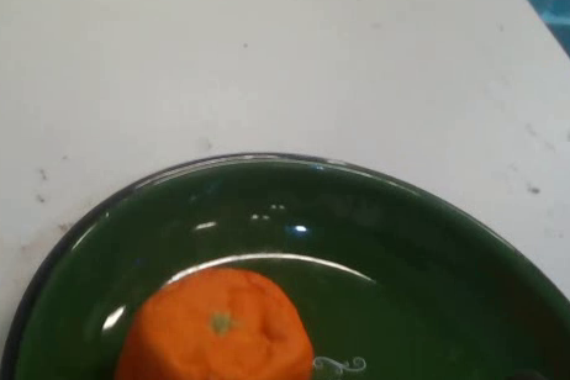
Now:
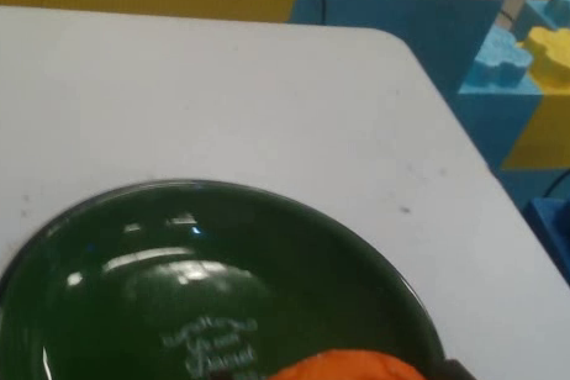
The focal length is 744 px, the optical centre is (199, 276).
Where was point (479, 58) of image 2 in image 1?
out of view
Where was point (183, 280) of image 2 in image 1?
hidden
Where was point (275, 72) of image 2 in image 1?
out of view
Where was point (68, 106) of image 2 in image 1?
[93, 40]
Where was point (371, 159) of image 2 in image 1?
[484, 120]
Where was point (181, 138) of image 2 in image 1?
[244, 88]
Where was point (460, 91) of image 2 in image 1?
hidden
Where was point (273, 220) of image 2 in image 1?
[384, 213]
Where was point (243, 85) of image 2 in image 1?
[315, 15]
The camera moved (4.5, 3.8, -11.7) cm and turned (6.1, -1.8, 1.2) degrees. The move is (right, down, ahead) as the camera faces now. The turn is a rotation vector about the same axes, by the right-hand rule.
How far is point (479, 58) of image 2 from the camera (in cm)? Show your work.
Same point in image 1: out of view, so can't triangulate
Estimated depth ≈ 109.1 cm
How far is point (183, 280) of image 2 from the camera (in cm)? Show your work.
Same point in image 1: hidden, so can't triangulate
Estimated depth ≈ 41.5 cm
